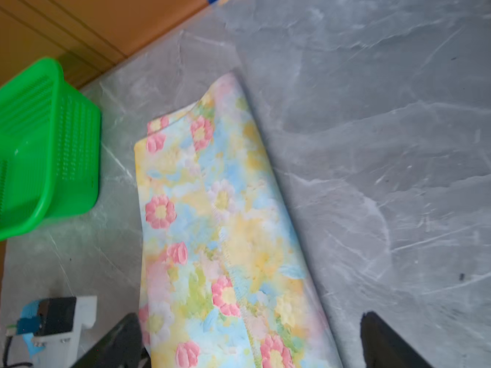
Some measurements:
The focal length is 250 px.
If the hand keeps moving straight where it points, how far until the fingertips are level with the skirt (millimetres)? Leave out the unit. 177
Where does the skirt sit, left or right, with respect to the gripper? left
